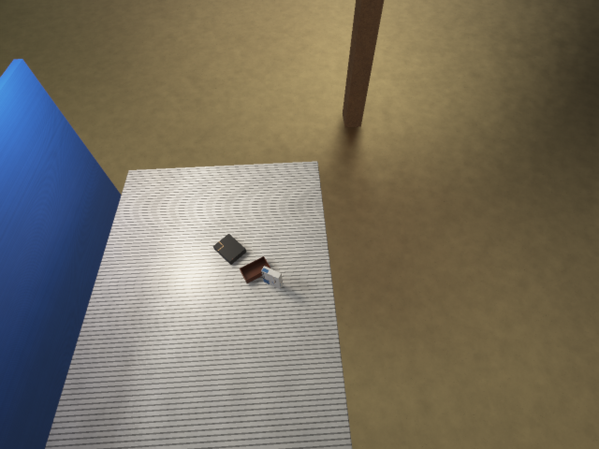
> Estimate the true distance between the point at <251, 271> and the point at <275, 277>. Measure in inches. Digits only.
4.2
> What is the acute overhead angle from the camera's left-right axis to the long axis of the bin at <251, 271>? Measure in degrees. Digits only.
30
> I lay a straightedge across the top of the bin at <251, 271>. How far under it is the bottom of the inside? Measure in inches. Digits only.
0.8
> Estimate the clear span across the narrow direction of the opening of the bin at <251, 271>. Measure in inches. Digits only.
1.4
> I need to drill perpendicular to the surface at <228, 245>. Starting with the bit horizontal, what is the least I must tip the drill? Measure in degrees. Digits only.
90
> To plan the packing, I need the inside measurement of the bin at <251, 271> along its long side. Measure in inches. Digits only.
2.7
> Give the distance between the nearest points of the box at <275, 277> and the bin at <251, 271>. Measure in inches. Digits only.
0.4
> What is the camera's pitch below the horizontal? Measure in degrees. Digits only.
57
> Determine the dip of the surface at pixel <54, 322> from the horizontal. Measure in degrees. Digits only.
90
